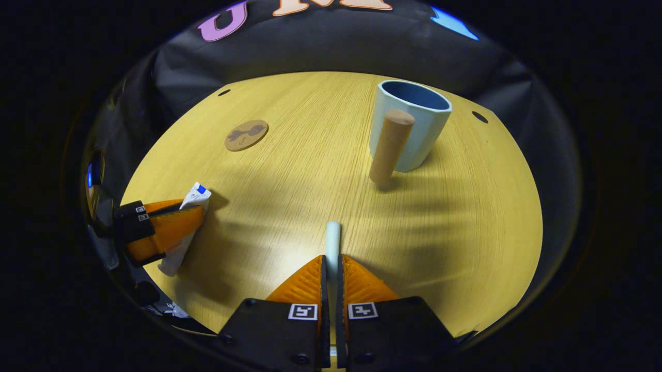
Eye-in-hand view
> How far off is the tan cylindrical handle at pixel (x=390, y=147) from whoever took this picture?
~4.6 in
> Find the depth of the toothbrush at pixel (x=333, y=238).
~5.8 in
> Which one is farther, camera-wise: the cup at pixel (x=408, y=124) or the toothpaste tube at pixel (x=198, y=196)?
the toothpaste tube
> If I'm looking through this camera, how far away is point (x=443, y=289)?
~4.5 in
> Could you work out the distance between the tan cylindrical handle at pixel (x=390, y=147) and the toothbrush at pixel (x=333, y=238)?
~4.0 in
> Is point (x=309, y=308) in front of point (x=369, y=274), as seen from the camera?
yes
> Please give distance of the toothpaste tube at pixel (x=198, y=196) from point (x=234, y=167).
~3.0 in
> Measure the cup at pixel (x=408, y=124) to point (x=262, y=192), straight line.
~6.7 in
